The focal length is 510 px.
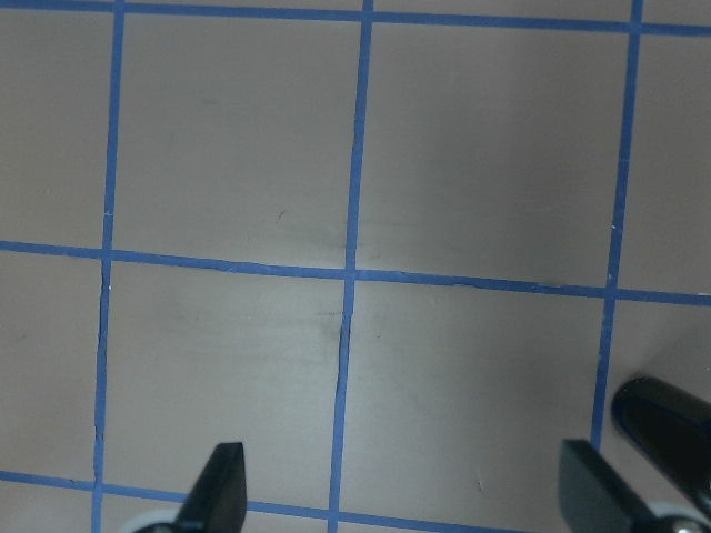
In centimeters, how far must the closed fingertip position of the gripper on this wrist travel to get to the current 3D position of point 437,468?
36.2

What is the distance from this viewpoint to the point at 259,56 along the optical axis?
0.48 meters

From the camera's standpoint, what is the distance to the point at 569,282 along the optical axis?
0.47 meters

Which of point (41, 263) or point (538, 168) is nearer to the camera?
point (538, 168)

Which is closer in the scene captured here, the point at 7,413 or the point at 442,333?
the point at 442,333

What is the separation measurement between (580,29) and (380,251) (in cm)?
26.7

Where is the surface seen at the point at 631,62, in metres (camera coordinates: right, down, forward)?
(0.242, -0.181, 0.457)

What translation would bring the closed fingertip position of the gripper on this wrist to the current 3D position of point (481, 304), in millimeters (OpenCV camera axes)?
(101, -22, 319)

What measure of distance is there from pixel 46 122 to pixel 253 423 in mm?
358

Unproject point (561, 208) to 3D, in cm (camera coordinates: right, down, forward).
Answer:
(18.4, -5.2, 46.9)

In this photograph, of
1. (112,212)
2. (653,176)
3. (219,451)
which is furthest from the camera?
(112,212)

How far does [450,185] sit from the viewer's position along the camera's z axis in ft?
1.56

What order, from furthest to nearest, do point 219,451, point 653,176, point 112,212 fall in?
point 112,212, point 653,176, point 219,451

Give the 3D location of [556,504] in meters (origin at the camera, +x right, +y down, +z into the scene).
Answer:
(0.185, 0.226, 0.485)

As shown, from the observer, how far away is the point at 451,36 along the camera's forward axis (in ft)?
1.53

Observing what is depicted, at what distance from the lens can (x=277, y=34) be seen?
1.571 ft

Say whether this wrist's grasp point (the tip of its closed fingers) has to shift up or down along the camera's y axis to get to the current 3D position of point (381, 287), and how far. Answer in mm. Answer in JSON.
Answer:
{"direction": "up", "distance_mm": 38}

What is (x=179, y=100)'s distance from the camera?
0.49 m

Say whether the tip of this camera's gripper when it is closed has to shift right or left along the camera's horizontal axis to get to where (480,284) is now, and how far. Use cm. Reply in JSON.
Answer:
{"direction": "right", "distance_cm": 10.0}

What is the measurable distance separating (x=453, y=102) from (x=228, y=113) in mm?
211

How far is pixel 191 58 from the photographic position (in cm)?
48.6

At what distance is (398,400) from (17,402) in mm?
386

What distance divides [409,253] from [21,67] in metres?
0.42

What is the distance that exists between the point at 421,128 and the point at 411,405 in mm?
261

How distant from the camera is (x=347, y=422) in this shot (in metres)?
0.49

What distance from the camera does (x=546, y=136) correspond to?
1.530 ft
